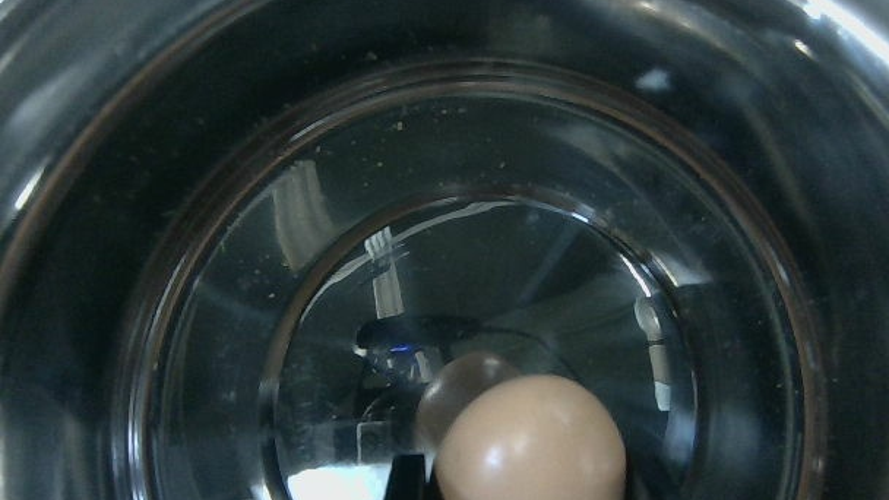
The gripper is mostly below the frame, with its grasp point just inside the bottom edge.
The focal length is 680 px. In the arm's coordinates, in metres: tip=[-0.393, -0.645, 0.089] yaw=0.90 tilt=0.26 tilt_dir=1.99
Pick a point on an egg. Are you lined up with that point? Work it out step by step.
Egg: pixel (527, 483)
Spot straight below the gripper: (524, 493)
Error right in the picture: about -0.003 m
Error up in the picture: about 0.008 m
Picture right, in the arm's axes = (cos(yaw), sin(yaw)) = (cos(0.90), sin(0.90)) = (0.622, 0.783)
Picture up, in the arm's axes = (-sin(yaw), cos(yaw)) = (-0.783, 0.622)
Move = error right * picture right + error up * picture up = -0.003 * (0.622, 0.783) + 0.008 * (-0.783, 0.622) = (-0.008, 0.003) m
Goal = tip + move = (-0.393, -0.645) + (-0.008, 0.003) = (-0.401, -0.642) m
Length of the move = sqrt((-0.008)^2 + 0.003^2) = 0.009 m
Lined up (within 0.02 m)? 0.009 < 0.02, so yes
